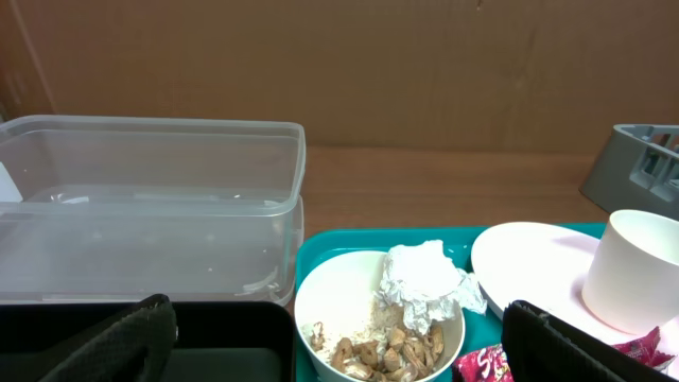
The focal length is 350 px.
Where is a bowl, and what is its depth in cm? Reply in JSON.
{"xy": [341, 285], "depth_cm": 29.5}
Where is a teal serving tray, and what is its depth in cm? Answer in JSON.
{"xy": [331, 243], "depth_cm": 36.6}
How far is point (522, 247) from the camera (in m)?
0.377
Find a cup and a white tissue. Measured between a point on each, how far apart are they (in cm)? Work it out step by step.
Cup: pixel (630, 297), depth ≈ 27.2 cm
White tissue: pixel (425, 285), depth ≈ 25.5 cm
Gap in the image plane ≈ 16.9 cm
Depth gap = 27.2 - 25.5 = 1.7 cm
Straight-line distance = sqrt(gap in the image plane^2 + depth gap^2) = sqrt(16.9^2 + 1.7^2) = 17.0 cm
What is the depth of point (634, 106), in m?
0.613
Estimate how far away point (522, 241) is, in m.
0.382
